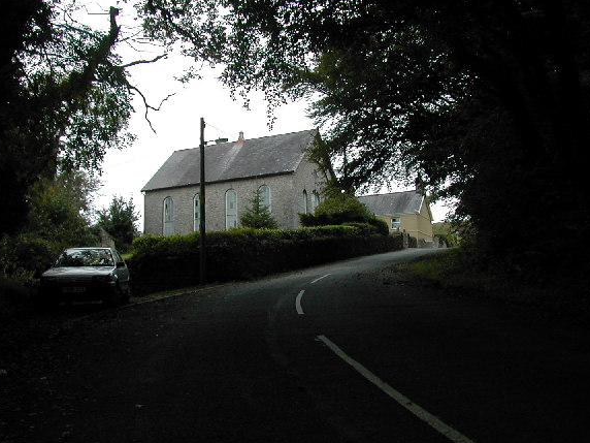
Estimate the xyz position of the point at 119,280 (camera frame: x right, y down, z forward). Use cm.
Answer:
(-483, 162, 1393)

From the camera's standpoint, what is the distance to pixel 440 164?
834 inches

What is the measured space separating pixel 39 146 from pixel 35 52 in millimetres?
2469

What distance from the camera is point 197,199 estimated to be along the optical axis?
46032mm

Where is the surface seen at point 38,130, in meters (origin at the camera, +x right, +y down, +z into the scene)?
(-4.71, -1.67, 9.28)

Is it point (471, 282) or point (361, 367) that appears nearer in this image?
point (361, 367)

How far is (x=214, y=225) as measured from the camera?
147 ft

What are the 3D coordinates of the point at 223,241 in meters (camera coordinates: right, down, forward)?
(-3.20, 0.88, 22.77)

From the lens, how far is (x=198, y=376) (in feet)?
19.0

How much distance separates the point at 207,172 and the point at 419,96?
97.1ft

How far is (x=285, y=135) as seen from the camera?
158 ft

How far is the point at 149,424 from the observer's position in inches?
168

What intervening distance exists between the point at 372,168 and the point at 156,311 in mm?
14428

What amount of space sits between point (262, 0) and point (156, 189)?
135ft

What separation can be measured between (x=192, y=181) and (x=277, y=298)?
34503 mm

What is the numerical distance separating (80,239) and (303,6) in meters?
22.3

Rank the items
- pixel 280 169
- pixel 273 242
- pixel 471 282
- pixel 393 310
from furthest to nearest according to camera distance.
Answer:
pixel 280 169 > pixel 273 242 > pixel 471 282 > pixel 393 310

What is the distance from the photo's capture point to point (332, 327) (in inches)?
339

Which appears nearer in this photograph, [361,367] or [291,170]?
[361,367]

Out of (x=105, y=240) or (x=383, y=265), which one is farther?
(x=105, y=240)

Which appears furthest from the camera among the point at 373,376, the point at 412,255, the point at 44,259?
the point at 412,255

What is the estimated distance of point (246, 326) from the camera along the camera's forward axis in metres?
9.04

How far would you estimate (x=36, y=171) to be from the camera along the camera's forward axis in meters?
10.9
